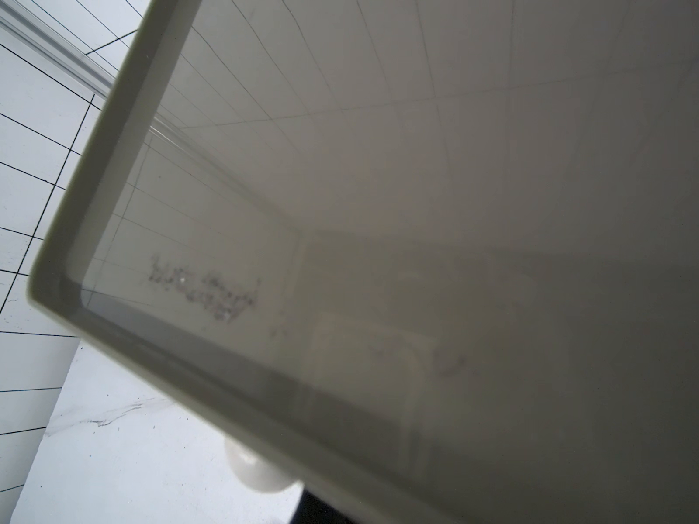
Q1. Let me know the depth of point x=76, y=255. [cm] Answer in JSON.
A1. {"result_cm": 10.0}

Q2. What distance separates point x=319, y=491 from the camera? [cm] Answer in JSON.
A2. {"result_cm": 6.3}

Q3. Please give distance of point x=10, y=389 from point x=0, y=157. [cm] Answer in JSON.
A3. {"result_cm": 32.1}

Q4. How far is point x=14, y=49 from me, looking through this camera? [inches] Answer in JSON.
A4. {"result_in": 16.2}

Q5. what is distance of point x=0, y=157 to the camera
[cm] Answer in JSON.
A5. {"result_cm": 41.0}

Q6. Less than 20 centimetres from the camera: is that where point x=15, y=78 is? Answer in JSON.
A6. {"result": false}

